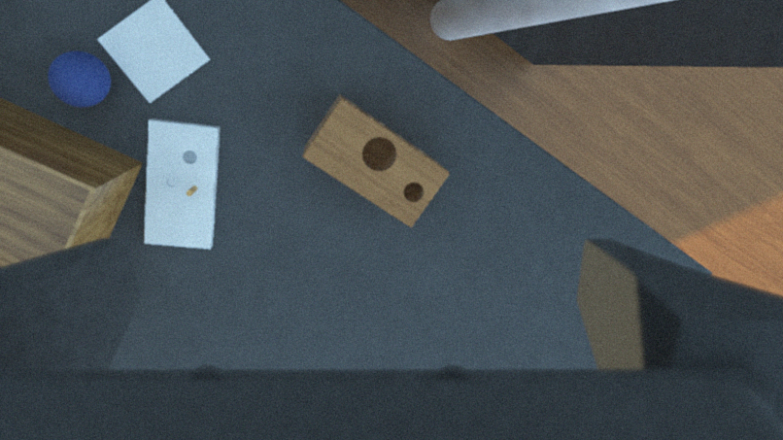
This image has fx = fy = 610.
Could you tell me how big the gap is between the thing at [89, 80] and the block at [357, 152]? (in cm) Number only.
13.9
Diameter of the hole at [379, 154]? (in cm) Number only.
2.4
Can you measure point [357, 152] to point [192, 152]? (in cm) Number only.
13.2
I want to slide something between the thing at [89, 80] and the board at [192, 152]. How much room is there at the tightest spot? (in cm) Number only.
3.1
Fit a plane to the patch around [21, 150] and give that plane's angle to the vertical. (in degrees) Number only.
1
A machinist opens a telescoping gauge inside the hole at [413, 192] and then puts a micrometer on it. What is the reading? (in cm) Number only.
1.5
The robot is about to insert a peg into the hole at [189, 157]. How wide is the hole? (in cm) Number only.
1.0
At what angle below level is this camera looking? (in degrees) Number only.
74
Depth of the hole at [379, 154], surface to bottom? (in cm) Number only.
3.2
